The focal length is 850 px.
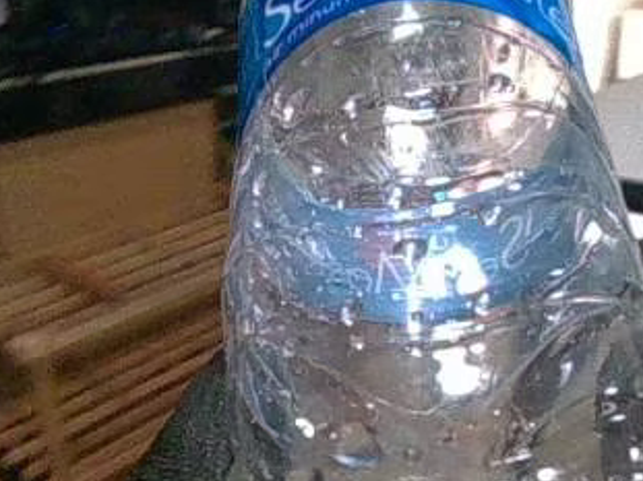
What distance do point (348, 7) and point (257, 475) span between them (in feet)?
0.193

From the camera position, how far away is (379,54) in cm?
9.7

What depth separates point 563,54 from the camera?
10.0 centimetres

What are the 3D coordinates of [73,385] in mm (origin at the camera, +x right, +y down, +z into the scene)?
(-304, 180, 1047)

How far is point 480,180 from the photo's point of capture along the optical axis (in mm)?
85

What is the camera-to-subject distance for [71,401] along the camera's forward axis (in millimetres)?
1036

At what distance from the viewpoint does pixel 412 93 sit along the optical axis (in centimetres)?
9.3

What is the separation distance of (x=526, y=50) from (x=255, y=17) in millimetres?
38

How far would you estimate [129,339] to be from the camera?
1.130 m

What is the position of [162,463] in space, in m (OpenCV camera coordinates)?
(-0.014, 0.020, 0.073)

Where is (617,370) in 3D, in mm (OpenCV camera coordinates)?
(25, 11, 68)

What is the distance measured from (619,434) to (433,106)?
0.140 feet

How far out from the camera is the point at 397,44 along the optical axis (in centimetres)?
9.7

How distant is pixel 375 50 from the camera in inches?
3.84

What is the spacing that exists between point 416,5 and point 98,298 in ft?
3.028

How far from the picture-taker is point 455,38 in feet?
0.321
